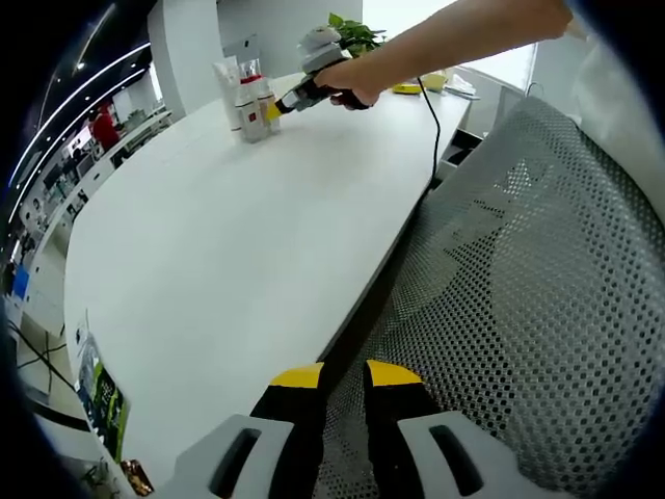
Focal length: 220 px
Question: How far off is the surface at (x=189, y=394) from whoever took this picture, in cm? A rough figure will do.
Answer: 12

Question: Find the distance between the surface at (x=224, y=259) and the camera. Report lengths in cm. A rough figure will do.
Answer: 19

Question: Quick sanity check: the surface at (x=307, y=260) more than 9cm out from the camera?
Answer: yes

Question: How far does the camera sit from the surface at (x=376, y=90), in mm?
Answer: 241

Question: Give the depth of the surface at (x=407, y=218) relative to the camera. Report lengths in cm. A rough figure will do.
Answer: 22

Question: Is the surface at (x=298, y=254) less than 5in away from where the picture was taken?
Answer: no

